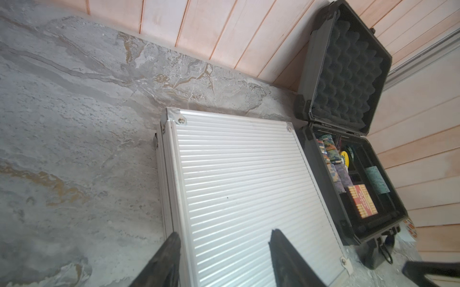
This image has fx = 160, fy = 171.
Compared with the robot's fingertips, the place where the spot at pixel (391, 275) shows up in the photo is lower.
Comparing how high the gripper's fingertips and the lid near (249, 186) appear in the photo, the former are lower.
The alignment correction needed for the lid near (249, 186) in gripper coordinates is 24 mm right and 24 mm down.
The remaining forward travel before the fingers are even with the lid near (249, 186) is 72 mm.
